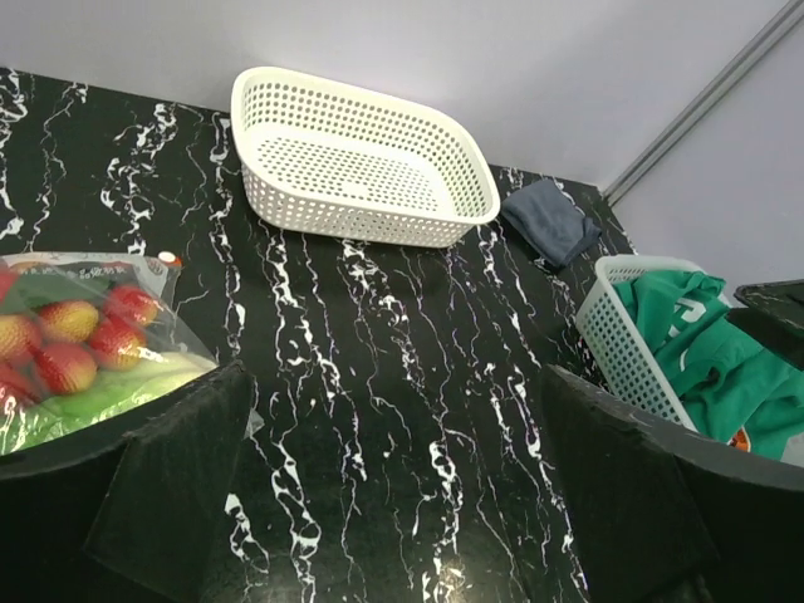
to avoid bumping into the zip-top bag at x=88, y=377, should the gripper go left or right?
Right.
Relative to where the small red-orange slider at x=167, y=259 is, is the zip-top bag at x=88, y=377 farther from the lens or closer to it?
Closer.
which way from the small red-orange slider at x=167, y=259 is the gripper in the image, left or right?
Right.
With respect to the image's vertical axis, is the zip-top bag at x=88, y=377 displaced down or up from the small red-orange slider at x=167, y=259?
Down.
